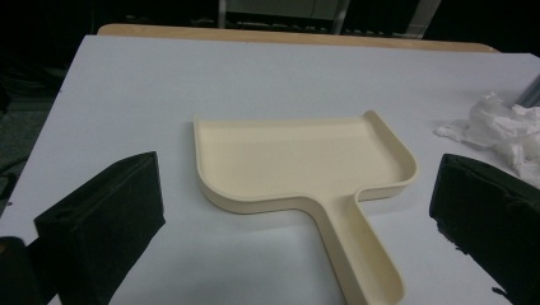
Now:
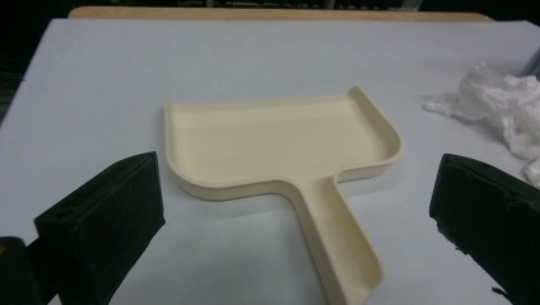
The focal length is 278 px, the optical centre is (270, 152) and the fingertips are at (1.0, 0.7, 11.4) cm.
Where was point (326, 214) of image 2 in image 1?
[347, 231]
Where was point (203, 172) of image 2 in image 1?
[230, 185]
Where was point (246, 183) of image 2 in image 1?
[273, 198]
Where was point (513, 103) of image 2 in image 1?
[523, 132]
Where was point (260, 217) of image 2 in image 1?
[284, 232]
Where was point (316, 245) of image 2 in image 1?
[339, 260]
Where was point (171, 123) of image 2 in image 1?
[199, 138]
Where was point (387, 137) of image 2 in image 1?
[402, 160]
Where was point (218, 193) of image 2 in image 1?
[245, 207]
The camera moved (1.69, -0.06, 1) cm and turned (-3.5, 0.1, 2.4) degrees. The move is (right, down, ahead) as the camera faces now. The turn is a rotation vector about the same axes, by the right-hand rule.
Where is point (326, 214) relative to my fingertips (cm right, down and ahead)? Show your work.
In image 1: (347, 231)
Lens distortion: small
Corrected for the turn = (347, 231) rotated by (3.5, -0.1, -2.4) degrees = (348, 210)
Parallax in x = 348 - 326 = 22 px
Pixels from centre = 348 - 270 = 78 px
Depth = (focal length · move right - pixels from centre · move ahead) / parallax = (278 · 1.69 - 78 · 1) / 22 = (469.82 - 78) / 22 = 391.82 / 22 = 17.8 cm
Right of the camera = (x - centre x) · depth / focal length = (326 - 270) · 17.8 / 278 = 3.6 cm
Down from the camera = (y - centre y) · depth / focal length = (214 - 152) · 17.8 / 278 = 4.0 cm
From the fingertips = (right, down, depth) - fingertips = (3.6, 4.0, 17.8) - (1.0, 0.7, 11.4) = (2.6, 3.3, 6.4) cm
Between the fingers? no
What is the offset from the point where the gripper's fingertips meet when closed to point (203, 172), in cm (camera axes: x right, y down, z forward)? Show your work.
In image 1: (230, 185)
Lens distortion: small
Corrected for the turn = (230, 185) rotated by (3.5, -0.1, -2.4) degrees = (231, 170)
Parallax in x = 231 - 203 = 28 px
Pixels from centre = 231 - 270 = -39 px
Depth = (focal length · move right - pixels from centre · move ahead) / parallax = (278 · 1.69 - (-39) · 1) / 28 = (469.82 - (-39)) / 28 = 508.82 / 28 = 18.2 cm
Right of the camera = (x - centre x) · depth / focal length = (203 - 270) · 18.2 / 278 = -4.4 cm
Down from the camera = (y - centre y) · depth / focal length = (172 - 152) · 18.2 / 278 = 1.3 cm
From the fingertips = (right, down, depth) - fingertips = (-4.4, 1.3, 18.2) - (1.0, 0.7, 11.4) = (-5.4, 0.6, 6.8) cm
Between the fingers? no
